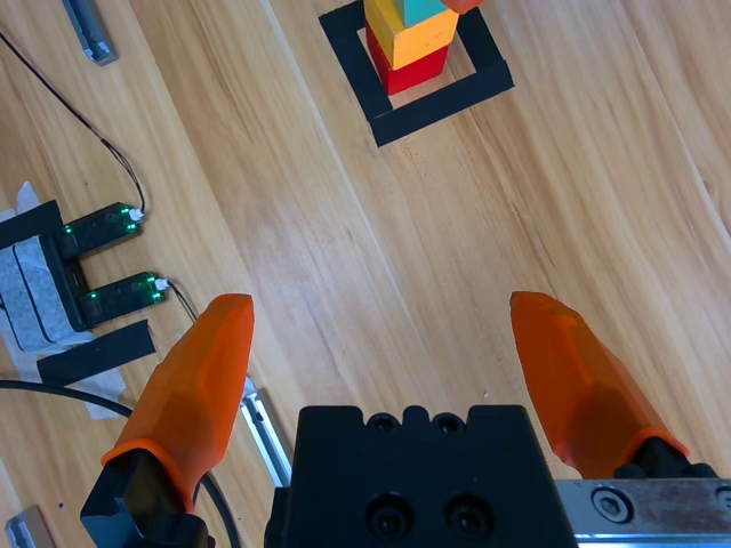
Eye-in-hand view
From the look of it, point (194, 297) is 32 centimetres from the camera.
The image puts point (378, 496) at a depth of 7 centimetres.
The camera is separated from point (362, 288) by 31 centimetres.
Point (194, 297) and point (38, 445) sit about 16 centimetres from each other.
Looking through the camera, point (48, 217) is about 32 centimetres away.
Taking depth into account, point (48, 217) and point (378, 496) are 35 centimetres apart.
